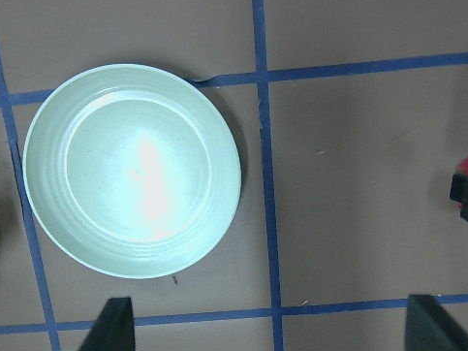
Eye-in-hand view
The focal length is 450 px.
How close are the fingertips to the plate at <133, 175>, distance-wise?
295 millimeters.

